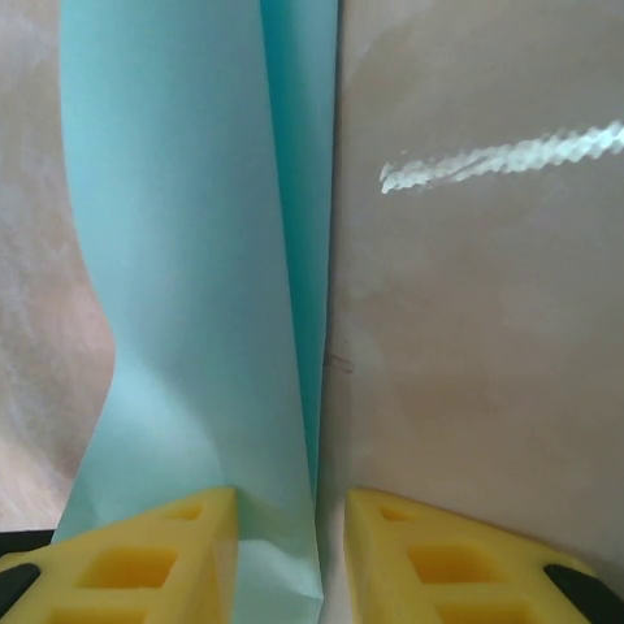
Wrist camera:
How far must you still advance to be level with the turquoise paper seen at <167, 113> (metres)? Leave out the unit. 0.018
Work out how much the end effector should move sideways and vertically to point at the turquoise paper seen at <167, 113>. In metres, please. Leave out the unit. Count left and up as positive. 0.020, 0.066
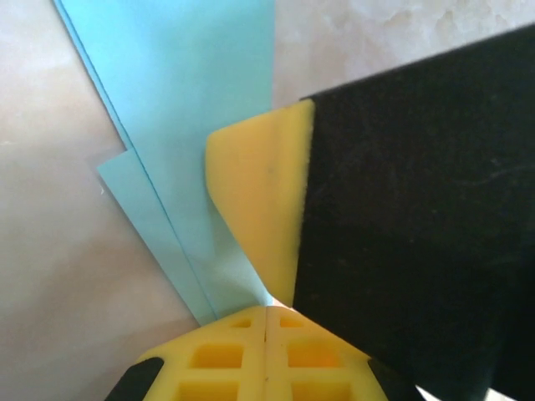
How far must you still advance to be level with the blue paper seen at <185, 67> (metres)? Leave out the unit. 0.020
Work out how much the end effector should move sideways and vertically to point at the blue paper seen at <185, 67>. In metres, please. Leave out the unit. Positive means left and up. 0.020, 0.067
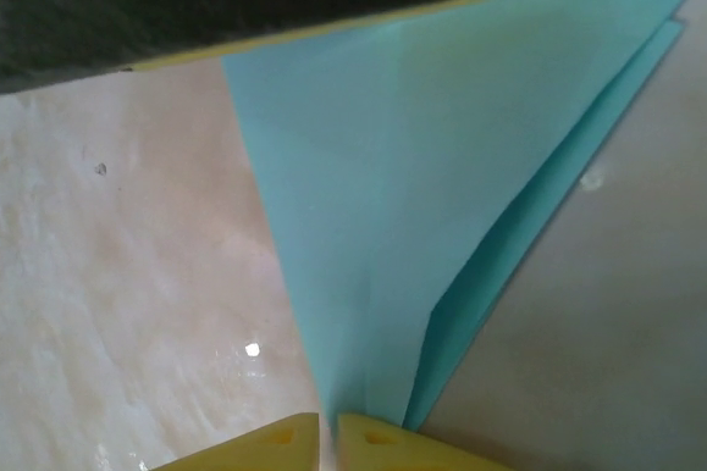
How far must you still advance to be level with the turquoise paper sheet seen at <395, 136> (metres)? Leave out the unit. 0.014
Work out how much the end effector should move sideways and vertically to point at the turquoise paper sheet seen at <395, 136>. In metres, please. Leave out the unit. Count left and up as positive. -0.011, 0.055
